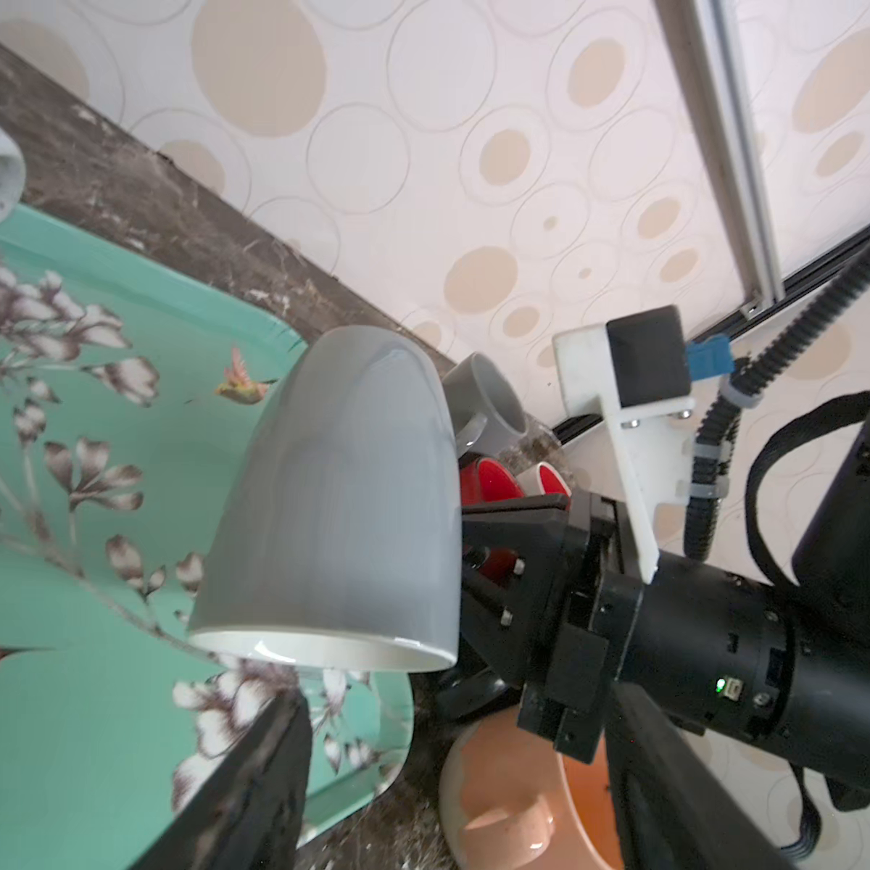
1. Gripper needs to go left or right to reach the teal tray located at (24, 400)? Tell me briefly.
Left, I think.
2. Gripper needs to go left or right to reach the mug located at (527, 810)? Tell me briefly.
Right, I think.
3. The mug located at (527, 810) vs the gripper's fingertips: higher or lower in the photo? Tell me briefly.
In the photo, the mug located at (527, 810) appears lower than the gripper's fingertips.
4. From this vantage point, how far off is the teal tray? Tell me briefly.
Maybe 22.1 centimetres.
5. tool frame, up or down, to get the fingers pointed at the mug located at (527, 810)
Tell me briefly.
Move the gripper down.
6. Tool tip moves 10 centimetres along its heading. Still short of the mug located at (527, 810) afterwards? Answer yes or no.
no
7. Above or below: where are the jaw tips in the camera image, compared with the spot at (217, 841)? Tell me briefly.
The jaw tips appear above the spot at (217, 841) in the camera image.
